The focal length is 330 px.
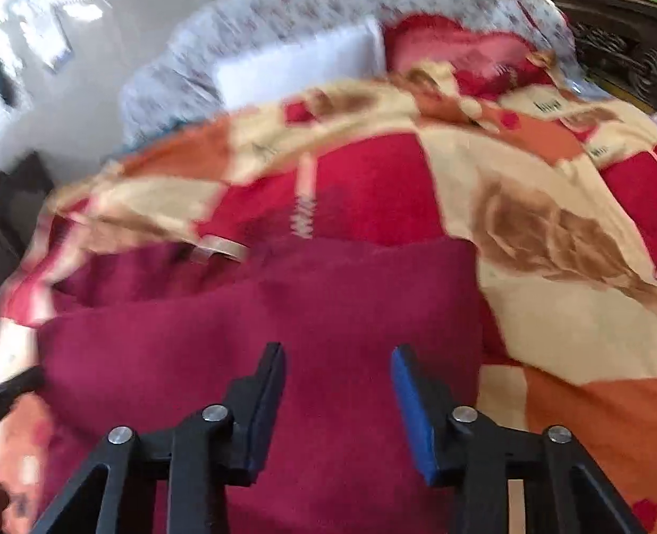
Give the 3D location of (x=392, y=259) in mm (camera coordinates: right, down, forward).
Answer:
(37, -4, 189)

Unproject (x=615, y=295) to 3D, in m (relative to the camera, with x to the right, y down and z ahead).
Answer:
(0.209, 0.022, 0.169)

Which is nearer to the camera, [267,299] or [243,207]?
[267,299]

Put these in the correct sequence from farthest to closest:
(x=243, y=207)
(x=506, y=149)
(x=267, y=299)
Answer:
(x=243, y=207), (x=506, y=149), (x=267, y=299)

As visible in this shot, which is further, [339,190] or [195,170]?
[195,170]

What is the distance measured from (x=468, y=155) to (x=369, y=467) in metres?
0.30

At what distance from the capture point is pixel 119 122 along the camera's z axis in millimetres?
1102

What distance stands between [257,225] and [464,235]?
0.20 metres

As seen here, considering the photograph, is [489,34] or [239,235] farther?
[489,34]

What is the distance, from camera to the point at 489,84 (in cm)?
50.0

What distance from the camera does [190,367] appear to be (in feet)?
0.59

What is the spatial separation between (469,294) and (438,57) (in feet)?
2.11

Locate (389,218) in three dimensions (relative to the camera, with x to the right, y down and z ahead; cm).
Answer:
(5.1, -4.1, 26.9)

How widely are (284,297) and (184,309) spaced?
0.247 feet

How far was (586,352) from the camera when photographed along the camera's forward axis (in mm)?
146

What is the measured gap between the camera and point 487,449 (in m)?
0.06

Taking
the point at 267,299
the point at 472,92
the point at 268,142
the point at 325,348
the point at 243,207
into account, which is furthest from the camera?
the point at 472,92

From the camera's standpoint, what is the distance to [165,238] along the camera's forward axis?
335 millimetres

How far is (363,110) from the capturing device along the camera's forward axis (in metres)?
0.38

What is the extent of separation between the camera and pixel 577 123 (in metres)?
0.36

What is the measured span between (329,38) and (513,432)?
775mm

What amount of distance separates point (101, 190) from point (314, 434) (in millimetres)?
534

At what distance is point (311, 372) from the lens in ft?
0.51
